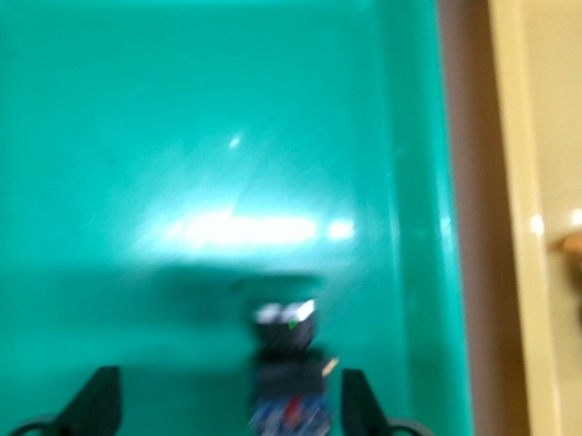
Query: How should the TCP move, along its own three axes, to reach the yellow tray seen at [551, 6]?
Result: Right by 17.7 cm / up by 17.7 cm / forward by 9.9 cm.
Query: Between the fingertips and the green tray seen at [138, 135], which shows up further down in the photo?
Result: The fingertips.
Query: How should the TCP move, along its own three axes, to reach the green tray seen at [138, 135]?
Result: Left by 5.3 cm / up by 10.1 cm / forward by 6.9 cm.
